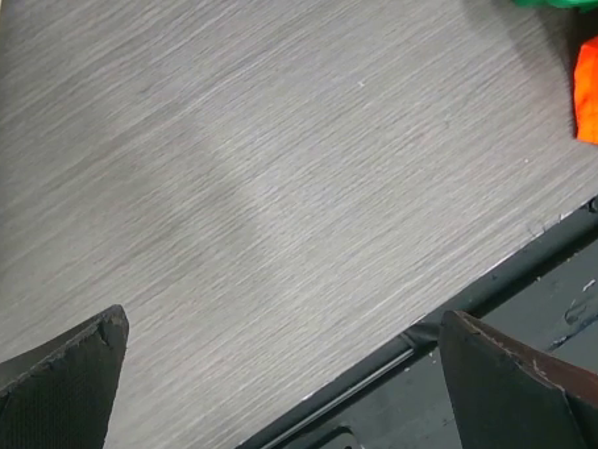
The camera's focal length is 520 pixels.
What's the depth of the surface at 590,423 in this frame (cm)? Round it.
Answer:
8
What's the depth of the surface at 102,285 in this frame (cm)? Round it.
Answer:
35
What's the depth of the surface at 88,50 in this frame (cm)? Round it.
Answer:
34
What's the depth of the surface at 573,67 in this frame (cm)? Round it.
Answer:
40
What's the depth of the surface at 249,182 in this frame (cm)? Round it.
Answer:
36
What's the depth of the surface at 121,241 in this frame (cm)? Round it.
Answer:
35
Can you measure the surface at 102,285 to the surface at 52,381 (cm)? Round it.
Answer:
27
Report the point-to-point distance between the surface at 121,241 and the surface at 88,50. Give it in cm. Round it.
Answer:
12
